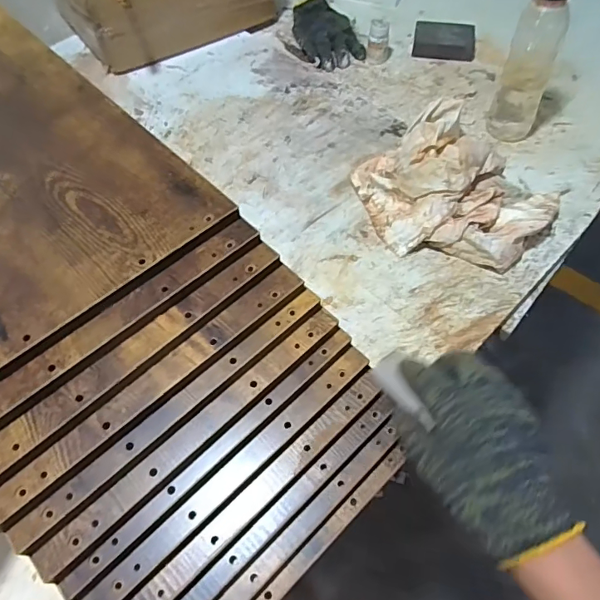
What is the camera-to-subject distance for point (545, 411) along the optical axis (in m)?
1.499

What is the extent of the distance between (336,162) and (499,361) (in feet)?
4.186

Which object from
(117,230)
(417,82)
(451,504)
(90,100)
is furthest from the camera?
(417,82)

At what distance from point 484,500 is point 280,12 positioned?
0.893 metres

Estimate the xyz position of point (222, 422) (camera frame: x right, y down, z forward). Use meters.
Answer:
(-0.060, 0.094, 0.356)

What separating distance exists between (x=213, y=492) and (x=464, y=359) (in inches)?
8.50

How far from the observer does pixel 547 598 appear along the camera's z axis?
0.286m

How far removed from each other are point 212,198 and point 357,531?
103.6cm

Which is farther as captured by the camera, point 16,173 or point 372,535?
point 372,535

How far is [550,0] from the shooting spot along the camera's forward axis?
0.530 metres

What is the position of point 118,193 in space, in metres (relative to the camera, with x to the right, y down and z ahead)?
(-0.154, -0.090, 0.393)

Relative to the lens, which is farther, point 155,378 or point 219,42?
point 219,42

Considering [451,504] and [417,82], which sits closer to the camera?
[451,504]

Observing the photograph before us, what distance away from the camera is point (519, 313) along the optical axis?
51.2 cm

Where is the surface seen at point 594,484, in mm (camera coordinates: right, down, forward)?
(774, 486, 1218)

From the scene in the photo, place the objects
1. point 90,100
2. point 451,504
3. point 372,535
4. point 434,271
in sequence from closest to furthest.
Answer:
point 451,504
point 90,100
point 434,271
point 372,535

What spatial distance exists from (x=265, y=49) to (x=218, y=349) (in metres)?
0.630

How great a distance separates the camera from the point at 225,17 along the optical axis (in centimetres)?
78.8

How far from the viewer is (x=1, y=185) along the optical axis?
0.400m

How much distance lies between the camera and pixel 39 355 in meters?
0.326

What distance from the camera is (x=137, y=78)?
0.736 m

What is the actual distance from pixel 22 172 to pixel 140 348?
206mm

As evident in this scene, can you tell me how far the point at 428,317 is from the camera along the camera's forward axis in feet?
1.624
